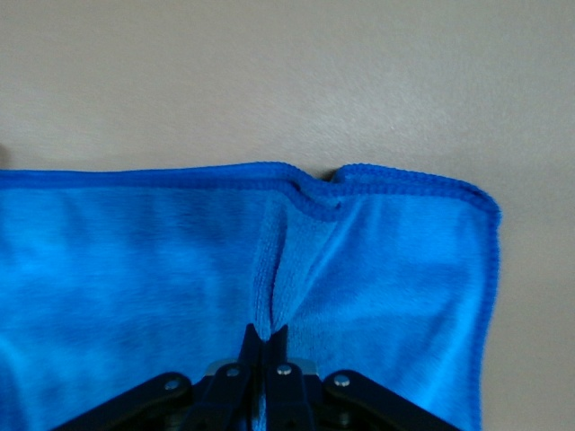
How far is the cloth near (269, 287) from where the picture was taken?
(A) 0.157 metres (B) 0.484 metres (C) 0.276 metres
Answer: A
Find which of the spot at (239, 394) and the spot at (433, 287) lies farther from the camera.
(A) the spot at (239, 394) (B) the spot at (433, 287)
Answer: B
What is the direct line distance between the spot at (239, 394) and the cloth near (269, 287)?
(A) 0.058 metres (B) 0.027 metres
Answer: A
